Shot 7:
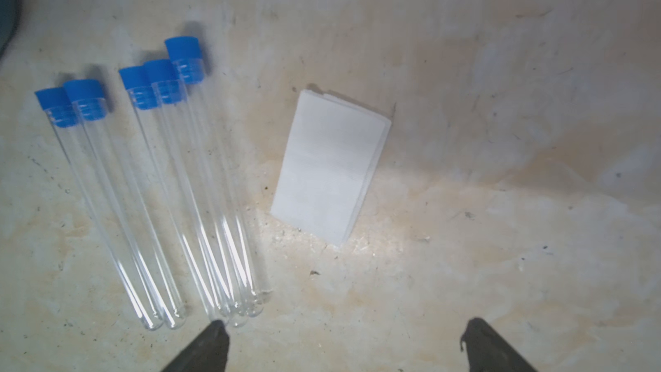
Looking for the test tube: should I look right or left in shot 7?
Left.
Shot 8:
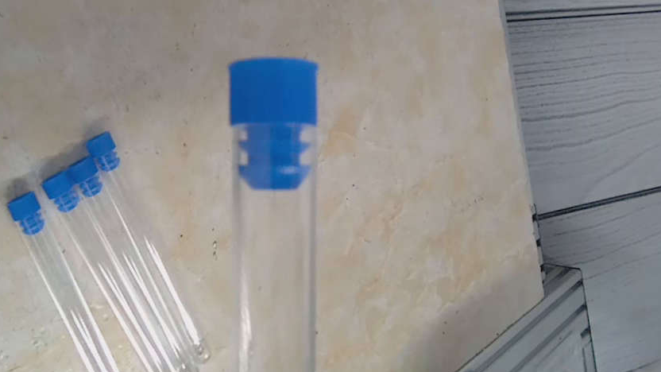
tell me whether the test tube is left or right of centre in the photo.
Left.
